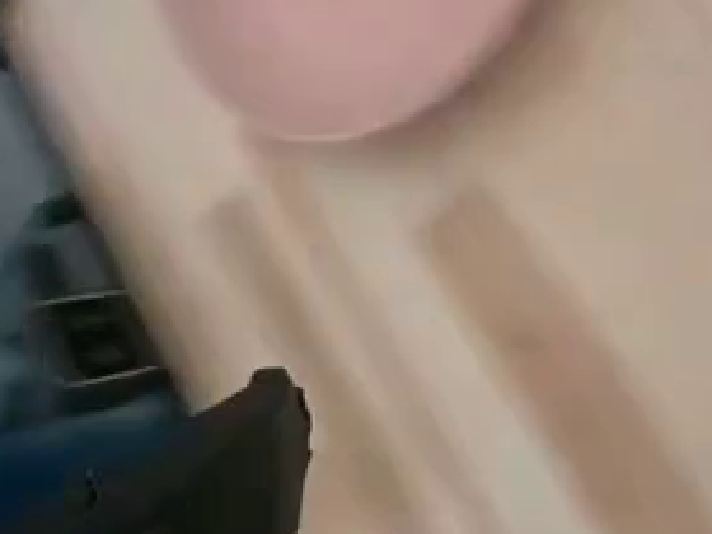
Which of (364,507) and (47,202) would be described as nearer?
(364,507)

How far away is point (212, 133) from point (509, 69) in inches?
5.86

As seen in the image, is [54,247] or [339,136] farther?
[54,247]

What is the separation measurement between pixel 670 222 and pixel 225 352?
208mm

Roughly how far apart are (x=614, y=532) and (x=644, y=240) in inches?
3.77

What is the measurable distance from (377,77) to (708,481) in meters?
0.176

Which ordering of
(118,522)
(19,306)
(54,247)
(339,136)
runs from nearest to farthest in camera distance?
(118,522) < (339,136) < (19,306) < (54,247)

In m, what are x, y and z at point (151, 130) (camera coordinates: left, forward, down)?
(0.090, 0.400, -0.062)

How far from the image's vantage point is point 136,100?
406mm

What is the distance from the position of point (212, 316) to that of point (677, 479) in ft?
0.704

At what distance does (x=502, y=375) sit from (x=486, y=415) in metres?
0.016

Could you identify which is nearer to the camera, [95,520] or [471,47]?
[95,520]

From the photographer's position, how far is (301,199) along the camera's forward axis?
342mm

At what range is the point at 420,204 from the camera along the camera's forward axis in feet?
0.993

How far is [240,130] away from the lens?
0.363 meters

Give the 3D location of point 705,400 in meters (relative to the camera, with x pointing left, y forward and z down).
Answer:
(-0.105, 0.236, 0.041)

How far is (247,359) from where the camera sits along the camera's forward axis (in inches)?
14.43

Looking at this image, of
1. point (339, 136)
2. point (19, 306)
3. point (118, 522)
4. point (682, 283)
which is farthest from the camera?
point (19, 306)

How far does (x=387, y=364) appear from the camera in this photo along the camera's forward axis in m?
0.317

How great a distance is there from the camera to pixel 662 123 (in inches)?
9.48

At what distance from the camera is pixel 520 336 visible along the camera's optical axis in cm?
27.8

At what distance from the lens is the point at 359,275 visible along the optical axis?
1.062 feet

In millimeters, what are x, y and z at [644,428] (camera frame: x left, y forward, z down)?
(-91, 249, 51)
